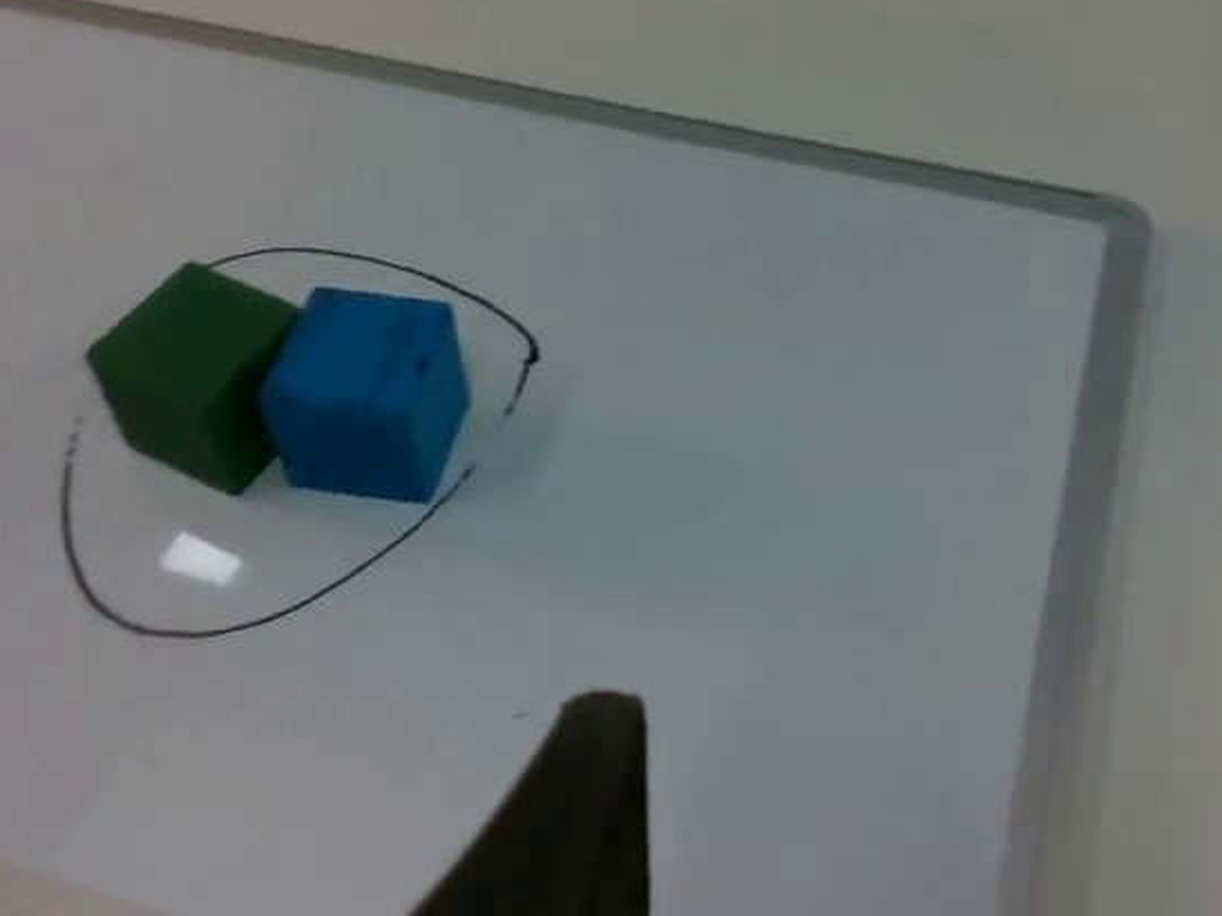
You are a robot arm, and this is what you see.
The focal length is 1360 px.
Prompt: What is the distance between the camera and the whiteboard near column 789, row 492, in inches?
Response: Close to 18.2 in.

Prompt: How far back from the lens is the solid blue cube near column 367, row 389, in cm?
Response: 42.6 cm from the camera.

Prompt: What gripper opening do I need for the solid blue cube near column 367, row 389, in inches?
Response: Somewhere near 2.8 in.

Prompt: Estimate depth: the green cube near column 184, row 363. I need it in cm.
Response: The green cube near column 184, row 363 sits about 43.5 cm away.

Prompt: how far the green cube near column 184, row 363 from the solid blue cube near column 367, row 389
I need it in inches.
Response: That's roughly 2.4 in.

